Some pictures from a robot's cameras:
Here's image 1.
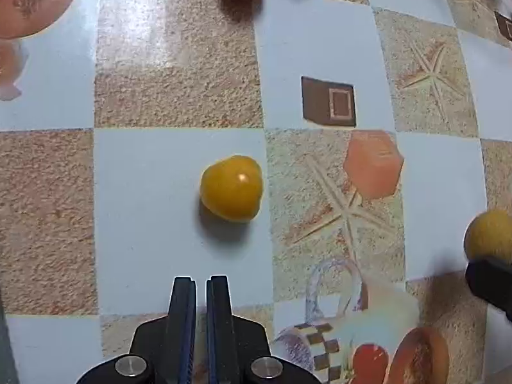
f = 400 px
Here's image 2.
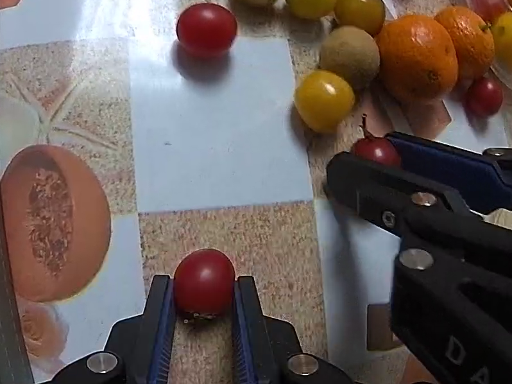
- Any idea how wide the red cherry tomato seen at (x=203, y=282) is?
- 1.9 centimeters
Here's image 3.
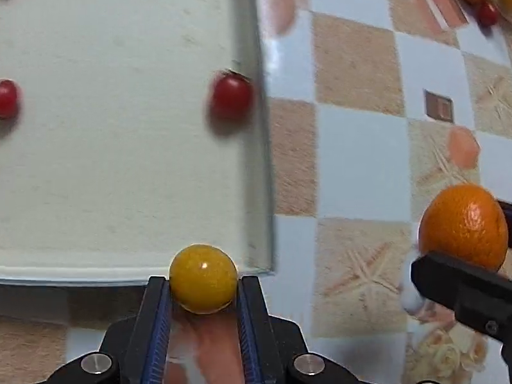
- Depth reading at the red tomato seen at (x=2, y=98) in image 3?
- 18.6 centimeters
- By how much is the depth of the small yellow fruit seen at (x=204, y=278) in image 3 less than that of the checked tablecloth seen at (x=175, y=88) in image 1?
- 3.1 centimeters
